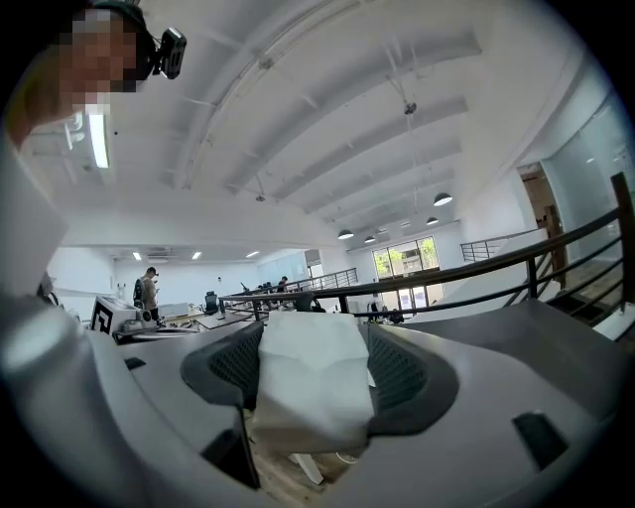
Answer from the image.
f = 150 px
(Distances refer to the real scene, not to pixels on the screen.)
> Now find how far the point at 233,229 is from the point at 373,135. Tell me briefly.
Roughly 410 cm.
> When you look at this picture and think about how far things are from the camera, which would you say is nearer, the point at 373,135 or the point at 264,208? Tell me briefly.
Looks like the point at 373,135.
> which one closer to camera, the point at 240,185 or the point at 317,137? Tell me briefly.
the point at 317,137
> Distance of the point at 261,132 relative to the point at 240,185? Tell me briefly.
approx 156 cm
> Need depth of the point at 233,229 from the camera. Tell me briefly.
The point at 233,229 sits about 361 cm away.
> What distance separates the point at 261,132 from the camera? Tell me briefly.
It's about 223 cm away.
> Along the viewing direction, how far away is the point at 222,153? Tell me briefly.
About 238 cm from the camera.
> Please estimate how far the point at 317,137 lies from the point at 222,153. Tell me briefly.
Around 196 cm, point to point.
